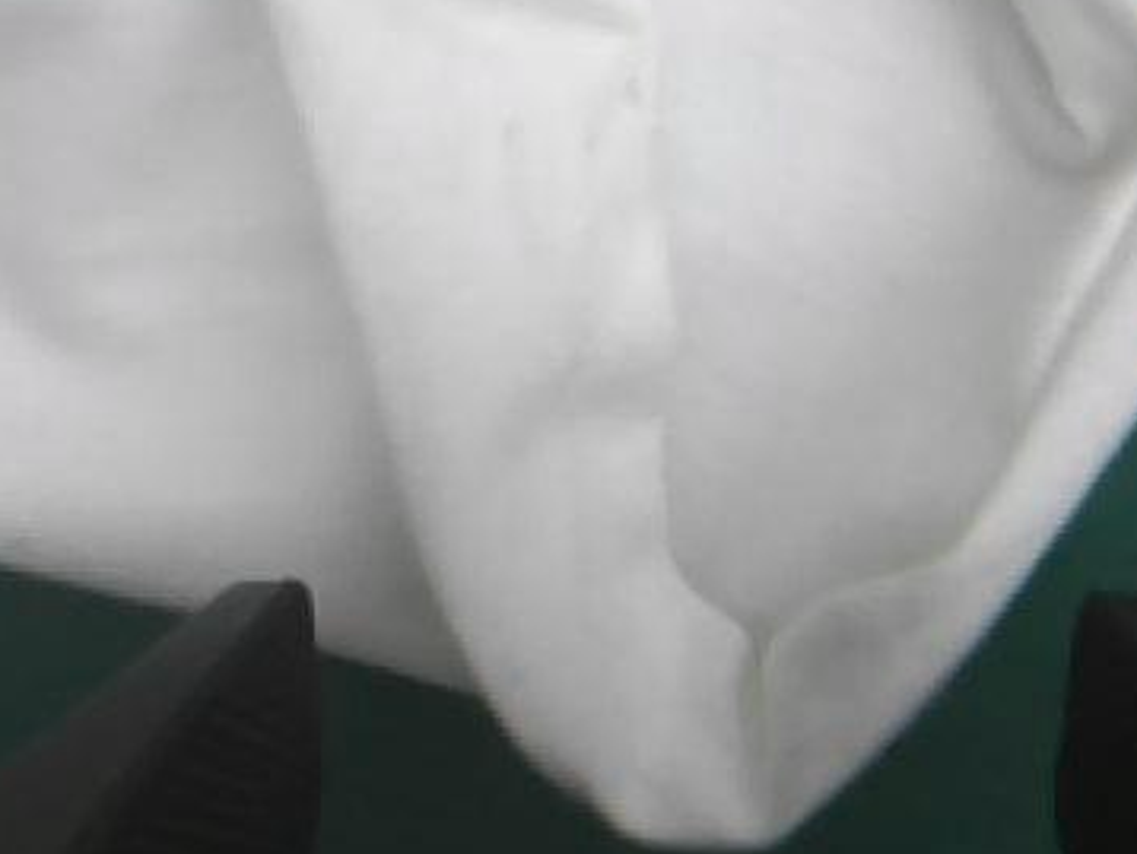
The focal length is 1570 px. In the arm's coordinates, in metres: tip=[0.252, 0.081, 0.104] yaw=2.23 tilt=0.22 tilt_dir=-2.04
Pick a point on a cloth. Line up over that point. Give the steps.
Cloth: at (531, 125)
Where the gripper would land: (702, 632)
Gap right in the picture ≈ -0.016 m
Gap up in the picture ≈ 0.043 m
Picture right, in the arm's axes = (cos(yaw), sin(yaw)) = (cos(2.23), sin(2.23)) = (-0.612, 0.790)
Picture up, in the arm's axes = (-sin(yaw), cos(yaw)) = (-0.790, -0.612)
Move = gap right · picture right + gap up · picture up = -0.016 · (-0.612, 0.790) + 0.043 · (-0.790, -0.612) = (-0.024, -0.039) m
Goal = tip + move = (0.252, 0.081) + (-0.024, -0.039) = (0.228, 0.042) m
Distance to move = √((-0.024)² + (-0.039)²) = 0.046 m
Lined up already (within 0.02 m)? 0.046 ≥ 0.02, so no
